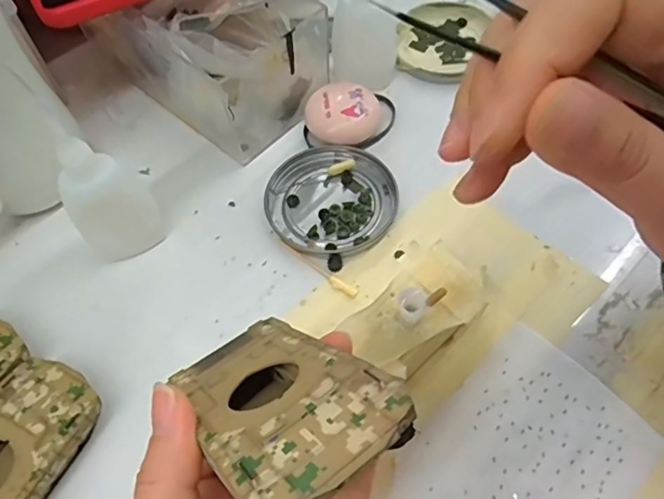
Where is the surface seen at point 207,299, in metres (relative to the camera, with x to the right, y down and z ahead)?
(-0.071, 0.028, 0.305)

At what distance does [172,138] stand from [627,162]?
1.003 feet

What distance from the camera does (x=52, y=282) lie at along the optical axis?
31.9 centimetres

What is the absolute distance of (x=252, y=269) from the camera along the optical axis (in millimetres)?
313

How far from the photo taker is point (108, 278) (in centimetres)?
31.9

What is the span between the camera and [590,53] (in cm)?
11.9

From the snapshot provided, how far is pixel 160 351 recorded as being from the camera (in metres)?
0.290

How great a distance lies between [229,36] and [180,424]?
299 millimetres

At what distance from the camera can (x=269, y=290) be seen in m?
0.305

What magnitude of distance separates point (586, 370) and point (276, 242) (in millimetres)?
181

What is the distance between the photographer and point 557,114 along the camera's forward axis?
0.393 ft

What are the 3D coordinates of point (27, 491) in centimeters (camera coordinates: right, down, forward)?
(-13.3, 10.6, 23.5)

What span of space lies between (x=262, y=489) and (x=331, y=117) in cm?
25.7

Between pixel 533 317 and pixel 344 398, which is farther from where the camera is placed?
pixel 533 317

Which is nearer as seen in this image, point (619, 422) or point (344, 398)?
point (344, 398)

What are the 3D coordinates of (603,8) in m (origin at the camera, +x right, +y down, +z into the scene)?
(0.058, -0.051, 0.114)

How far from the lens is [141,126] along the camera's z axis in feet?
1.242

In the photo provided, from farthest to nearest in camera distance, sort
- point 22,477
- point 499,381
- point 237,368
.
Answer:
point 499,381, point 22,477, point 237,368

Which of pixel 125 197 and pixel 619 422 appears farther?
pixel 125 197

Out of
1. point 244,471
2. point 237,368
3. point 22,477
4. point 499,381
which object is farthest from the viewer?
point 499,381

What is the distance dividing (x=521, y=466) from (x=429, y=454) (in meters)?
0.042

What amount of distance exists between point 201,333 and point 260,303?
3.6 centimetres

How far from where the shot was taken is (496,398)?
0.266 metres
